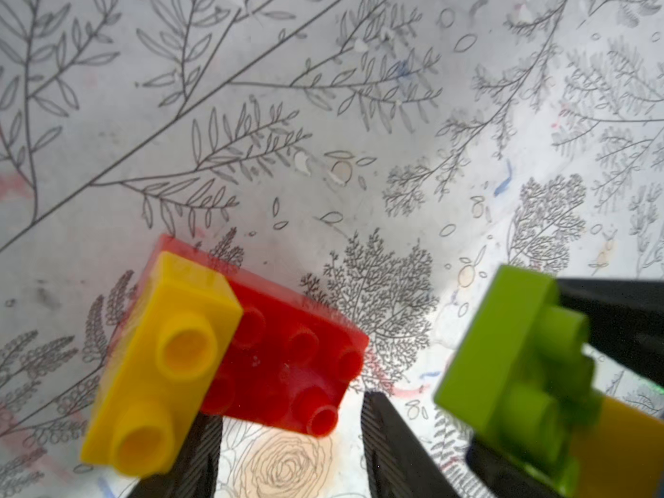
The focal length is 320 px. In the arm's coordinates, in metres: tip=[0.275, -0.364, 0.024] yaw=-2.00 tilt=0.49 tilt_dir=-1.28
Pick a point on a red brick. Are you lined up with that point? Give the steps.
Red brick: pixel (290, 362)
Where the gripper would land: (287, 407)
Offset right in the image ~ -0.003 m
Offset up in the image ~ 0.019 m
Image right, in the arm's axes = (cos(yaw), sin(yaw)) = (cos(-2.00), sin(-2.00)) = (-0.416, -0.909)
Image up, in the arm's axes = (-sin(yaw), cos(yaw)) = (0.909, -0.416)
Move = offset right * image right + offset up * image up = -0.003 * (-0.416, -0.909) + 0.019 * (0.909, -0.416) = (0.019, -0.005) m
New position = tip + move = (0.275, -0.364) + (0.019, -0.005) = (0.294, -0.369) m
Length of the move = sqrt(0.019**2 + (-0.005)**2) = 0.01965 m
Lined up (within 0.02 m)? 0.01965 < 0.02, so yes
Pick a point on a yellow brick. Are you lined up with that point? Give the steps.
Yellow brick: pixel (165, 373)
Where the gripper would land: (287, 407)
Offset right in the image ~ -0.032 m
Offset up in the image ~ 0.034 m
Image right, in the arm's axes = (cos(yaw), sin(yaw)) = (cos(-2.00), sin(-2.00)) = (-0.416, -0.909)
Image up, in the arm's axes = (-sin(yaw), cos(yaw)) = (0.909, -0.416)
Move = offset right * image right + offset up * image up = -0.032 * (-0.416, -0.909) + 0.034 * (0.909, -0.416) = (0.044, 0.015) m
New position = tip + move = (0.275, -0.364) + (0.044, 0.015) = (0.319, -0.349) m
Length of the move = sqrt(0.044**2 + 0.015**2) = 0.046 m
Lined up (within 0.02 m)? 0.046 >= 0.02, so no
